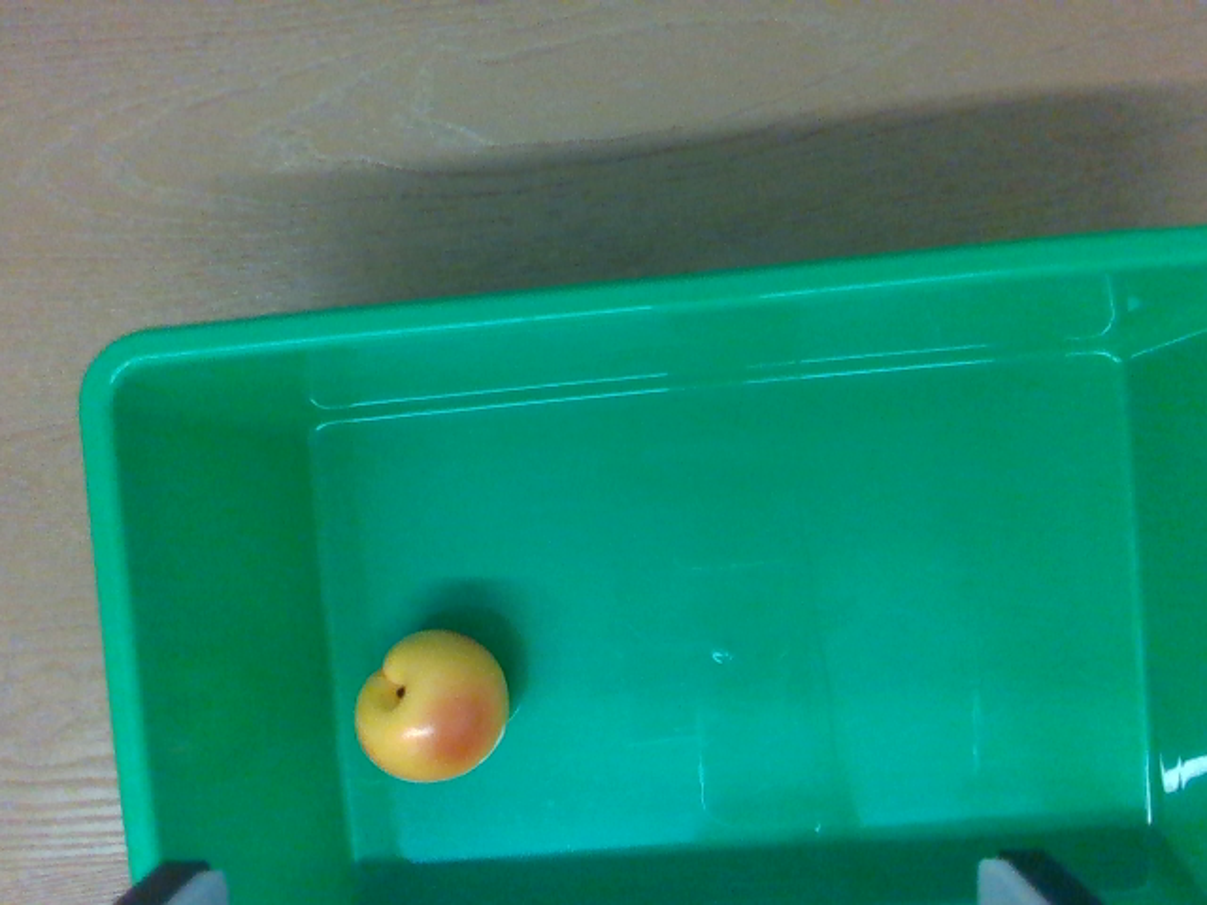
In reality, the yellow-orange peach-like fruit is 6.1cm wide.
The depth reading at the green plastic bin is 42.6cm.
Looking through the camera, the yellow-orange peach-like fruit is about 45.0cm away.
